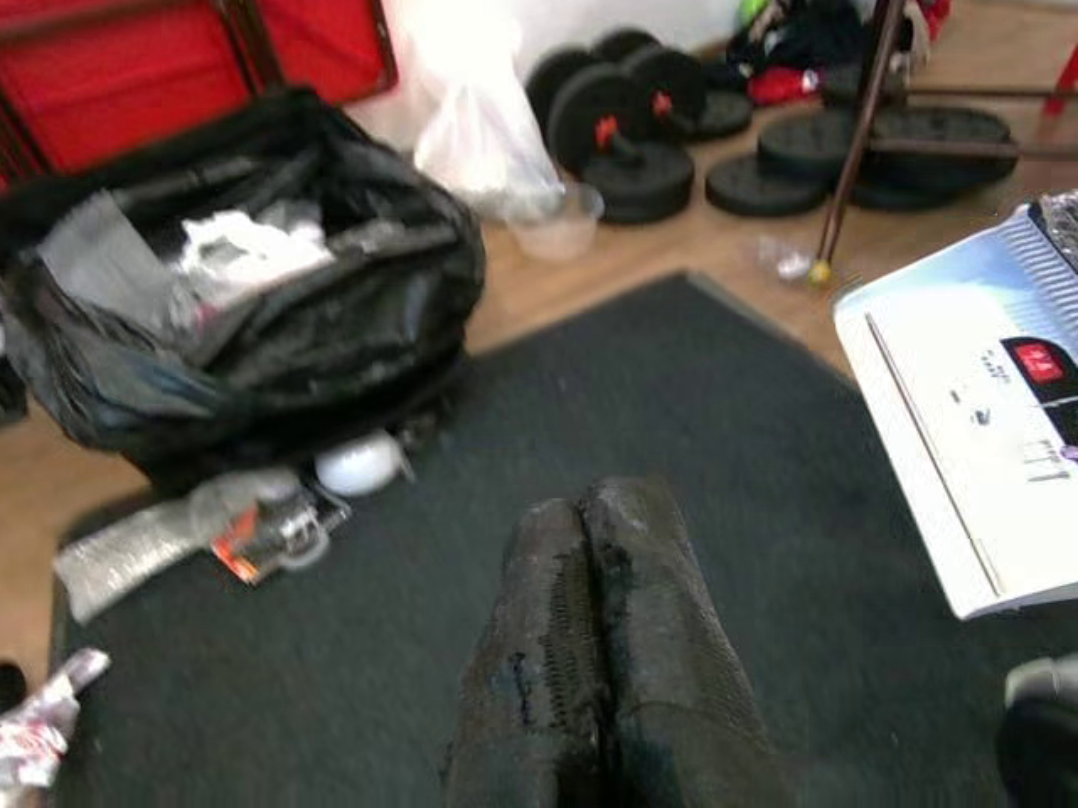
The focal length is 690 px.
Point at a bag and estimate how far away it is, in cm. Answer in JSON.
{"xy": [255, 320], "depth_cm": 71.2}
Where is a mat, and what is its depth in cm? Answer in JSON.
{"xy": [421, 672], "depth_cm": 62.8}
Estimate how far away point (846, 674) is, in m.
0.58
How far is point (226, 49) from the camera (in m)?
1.09
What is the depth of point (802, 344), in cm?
91.5
